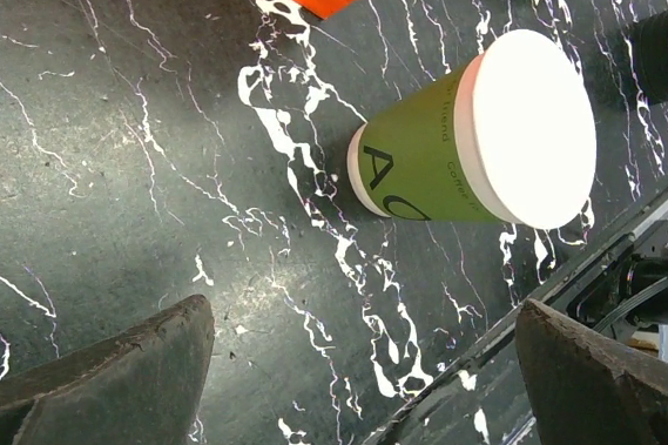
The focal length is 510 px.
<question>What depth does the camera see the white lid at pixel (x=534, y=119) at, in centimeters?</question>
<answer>21.9 centimeters</answer>
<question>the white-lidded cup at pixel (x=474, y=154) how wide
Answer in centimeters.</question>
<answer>7.2 centimeters</answer>
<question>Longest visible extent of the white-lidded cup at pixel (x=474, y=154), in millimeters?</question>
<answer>110 millimeters</answer>
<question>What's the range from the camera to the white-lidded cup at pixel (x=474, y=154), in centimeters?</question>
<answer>20.3 centimeters</answer>
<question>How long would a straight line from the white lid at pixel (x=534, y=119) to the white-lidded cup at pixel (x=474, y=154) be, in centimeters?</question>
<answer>3.8 centimeters</answer>
